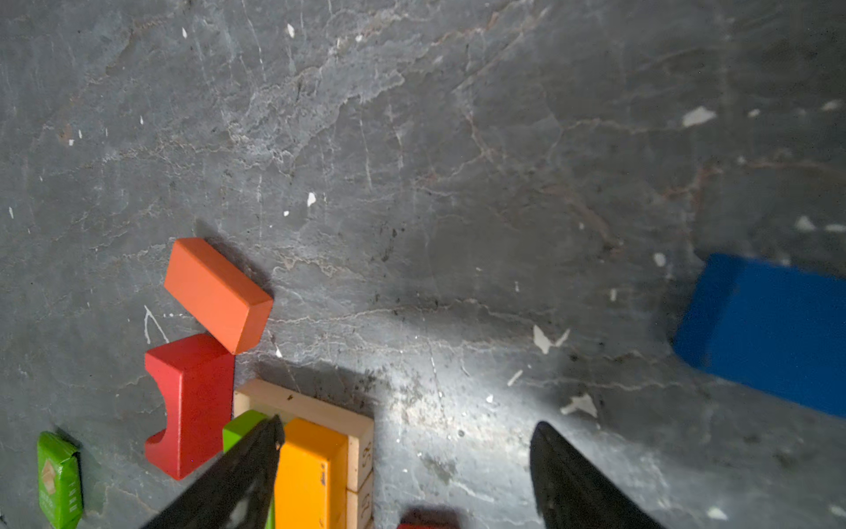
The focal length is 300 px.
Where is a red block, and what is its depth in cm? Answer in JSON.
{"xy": [189, 366], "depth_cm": 14.7}
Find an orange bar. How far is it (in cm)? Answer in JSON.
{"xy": [309, 489], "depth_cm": 12.0}
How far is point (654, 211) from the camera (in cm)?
9.0
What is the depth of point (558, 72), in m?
0.096
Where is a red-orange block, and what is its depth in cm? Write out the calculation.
Position in the image: (213, 289)
Endpoints: (171, 251), (261, 334)
Span in the image = √((261 - 171)² + (334 - 251)²) = 122 px
Actual span ≈ 6.3 cm
Distance = focal length · actual span / span in the image = 300 · 6.3 / 122 = 15.5 cm
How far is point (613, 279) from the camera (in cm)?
9.6
